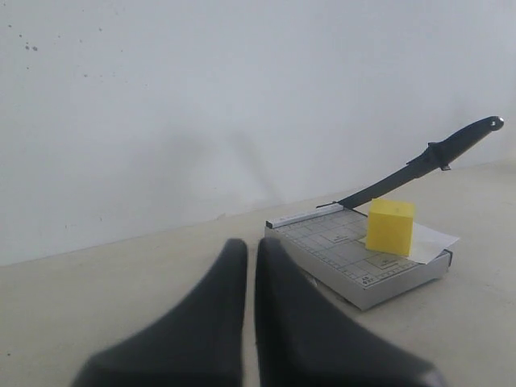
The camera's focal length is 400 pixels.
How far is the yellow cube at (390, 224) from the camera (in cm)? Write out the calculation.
Real size ≈ 7.6 cm
Edge pixels: (387, 252), (393, 201)
Size in the image = √((393 − 387)² + (252 − 201)²) = 51 px
Depth = focal length × real size ÷ size in the image = 400 × 7.6 ÷ 51 = 59.6 cm
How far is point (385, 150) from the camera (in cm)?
97.1
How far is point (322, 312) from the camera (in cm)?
7.6
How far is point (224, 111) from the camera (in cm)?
74.7
